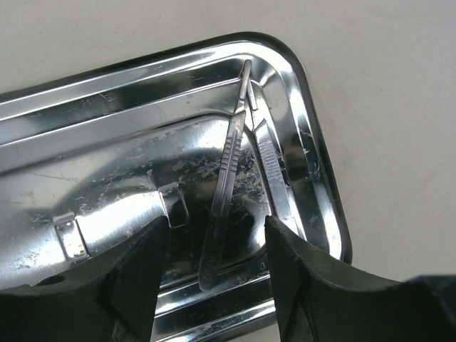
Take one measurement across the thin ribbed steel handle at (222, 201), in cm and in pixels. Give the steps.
Actual size ≈ 12.5 cm
Opposite edges: (204, 291), (248, 79)
Apparent size = sqrt((248 - 204)^2 + (291 - 79)^2) = 217 px
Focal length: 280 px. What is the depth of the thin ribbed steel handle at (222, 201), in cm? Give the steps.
Distance = focal length * actual size / apparent size = 280 * 12.5 / 217 = 16.1 cm
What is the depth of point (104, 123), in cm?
15.0
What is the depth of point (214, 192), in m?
0.160
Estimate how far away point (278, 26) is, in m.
0.162
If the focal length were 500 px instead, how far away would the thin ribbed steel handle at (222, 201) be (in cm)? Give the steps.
Distance = focal length * actual size / apparent size = 500 * 12.5 / 217 = 28.8 cm
